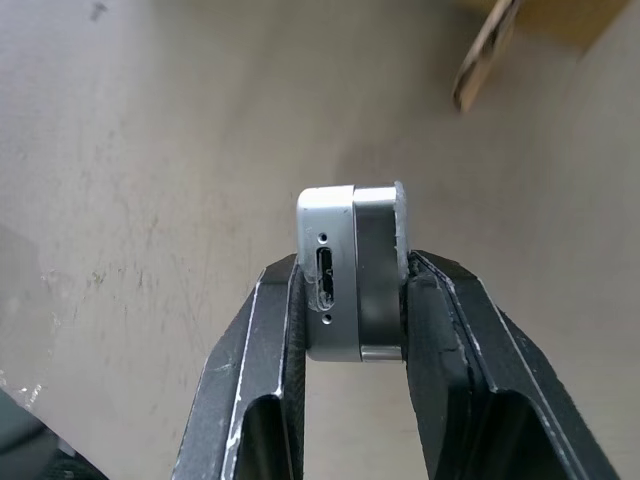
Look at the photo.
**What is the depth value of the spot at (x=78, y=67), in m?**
About 0.169m

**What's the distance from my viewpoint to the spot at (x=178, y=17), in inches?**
About 6.0in

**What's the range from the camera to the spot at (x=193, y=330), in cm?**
About 15.3cm

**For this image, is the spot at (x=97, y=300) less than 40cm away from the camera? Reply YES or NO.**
YES

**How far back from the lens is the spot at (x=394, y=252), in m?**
About 0.085m

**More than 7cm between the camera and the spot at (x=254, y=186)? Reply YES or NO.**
YES

